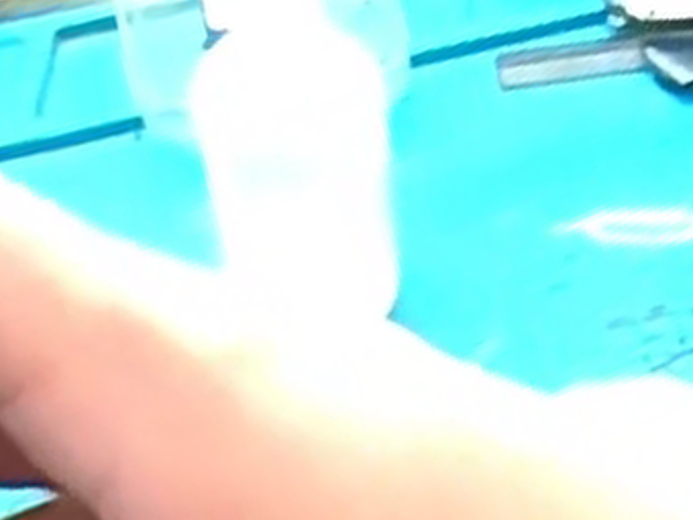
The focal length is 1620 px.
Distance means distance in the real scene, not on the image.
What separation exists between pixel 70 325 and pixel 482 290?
0.187 metres

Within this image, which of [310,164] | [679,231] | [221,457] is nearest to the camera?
[221,457]

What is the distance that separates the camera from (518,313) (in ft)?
1.122

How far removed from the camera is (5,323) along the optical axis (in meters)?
0.167

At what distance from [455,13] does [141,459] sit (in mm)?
258

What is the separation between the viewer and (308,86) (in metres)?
0.312

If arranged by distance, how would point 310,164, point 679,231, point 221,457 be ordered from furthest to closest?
point 679,231 → point 310,164 → point 221,457

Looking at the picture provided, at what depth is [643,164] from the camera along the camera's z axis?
1.203 ft

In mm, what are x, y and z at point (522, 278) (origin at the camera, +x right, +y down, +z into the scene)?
(38, 4, 347)

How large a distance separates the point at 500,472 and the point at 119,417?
3.8cm

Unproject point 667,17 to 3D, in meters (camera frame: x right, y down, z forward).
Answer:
(0.078, -0.059, 0.392)

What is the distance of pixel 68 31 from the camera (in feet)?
1.323

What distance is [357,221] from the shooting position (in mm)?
322

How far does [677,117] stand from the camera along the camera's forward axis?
0.376 m

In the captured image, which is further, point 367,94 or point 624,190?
point 624,190

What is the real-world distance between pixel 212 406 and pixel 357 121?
0.520 feet

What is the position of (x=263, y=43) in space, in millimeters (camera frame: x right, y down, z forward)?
(-15, -39, 308)

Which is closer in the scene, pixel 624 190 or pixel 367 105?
pixel 367 105

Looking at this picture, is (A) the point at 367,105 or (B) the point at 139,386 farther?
(A) the point at 367,105

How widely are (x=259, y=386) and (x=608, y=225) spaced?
201 millimetres

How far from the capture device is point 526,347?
33.7 cm

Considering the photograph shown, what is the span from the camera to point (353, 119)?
1.038 ft

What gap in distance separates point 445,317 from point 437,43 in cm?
8.7
